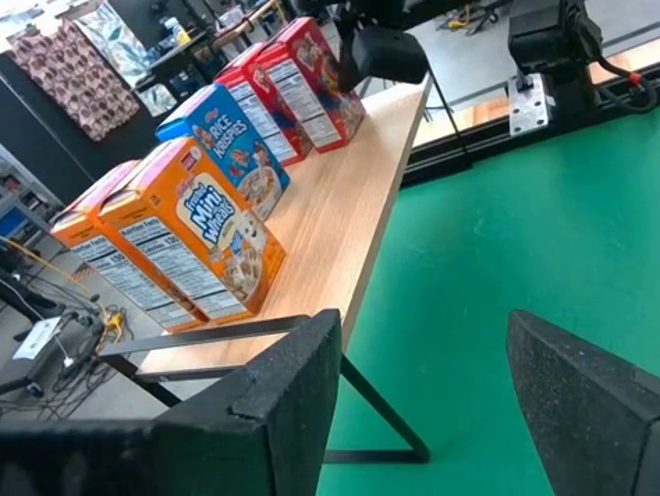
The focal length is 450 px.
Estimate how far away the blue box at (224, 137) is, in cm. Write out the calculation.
Actual size ≈ 12.7 cm
Edges: (181, 104), (285, 185)
Size in the image = √((285 − 181)² + (185 − 104)²) = 132 px
Depth = focal length × actual size ÷ size in the image = 450 × 12.7 ÷ 132 = 43.3 cm
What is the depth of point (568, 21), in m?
0.486
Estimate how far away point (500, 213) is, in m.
0.531
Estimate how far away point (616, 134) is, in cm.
53.2
